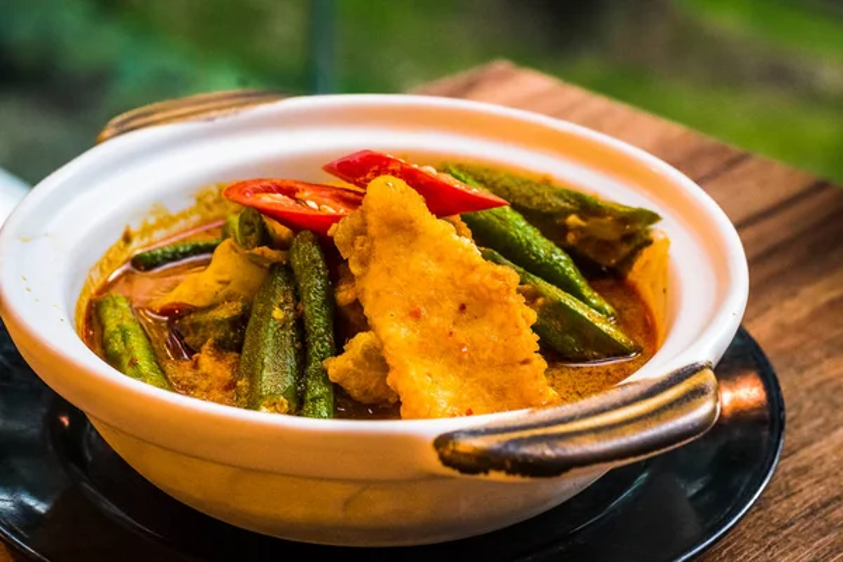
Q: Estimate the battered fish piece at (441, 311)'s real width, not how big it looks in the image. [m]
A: 0.035
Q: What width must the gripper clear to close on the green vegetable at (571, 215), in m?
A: 0.016
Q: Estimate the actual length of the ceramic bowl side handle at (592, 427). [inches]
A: 2.3
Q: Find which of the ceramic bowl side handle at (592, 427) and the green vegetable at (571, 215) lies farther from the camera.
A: green vegetable
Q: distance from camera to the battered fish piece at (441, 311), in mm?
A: 356
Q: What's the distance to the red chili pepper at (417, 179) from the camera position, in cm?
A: 39.0
